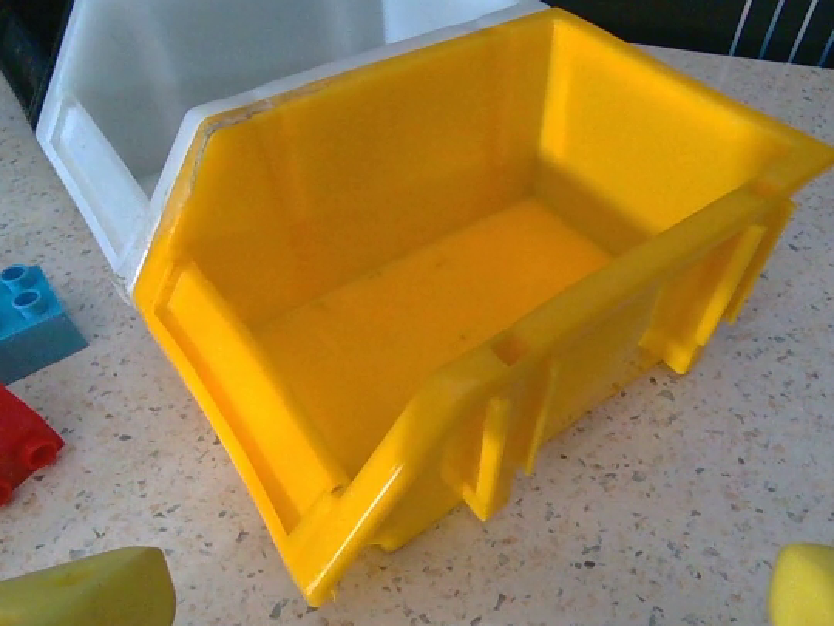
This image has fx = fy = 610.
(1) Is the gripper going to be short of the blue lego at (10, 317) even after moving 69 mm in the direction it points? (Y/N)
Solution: Y
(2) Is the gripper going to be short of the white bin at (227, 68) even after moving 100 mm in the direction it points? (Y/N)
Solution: Y
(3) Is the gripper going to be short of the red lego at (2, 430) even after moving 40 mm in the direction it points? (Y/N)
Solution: Y
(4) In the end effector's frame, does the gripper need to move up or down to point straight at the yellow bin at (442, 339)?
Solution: down
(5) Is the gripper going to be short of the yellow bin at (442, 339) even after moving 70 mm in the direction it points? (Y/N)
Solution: Y
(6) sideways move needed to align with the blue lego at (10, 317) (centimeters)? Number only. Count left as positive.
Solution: +15.6
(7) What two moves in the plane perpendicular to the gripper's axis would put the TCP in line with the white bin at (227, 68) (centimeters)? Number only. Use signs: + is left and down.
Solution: +10.6, -6.7
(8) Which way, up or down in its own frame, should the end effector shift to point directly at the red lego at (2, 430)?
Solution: down
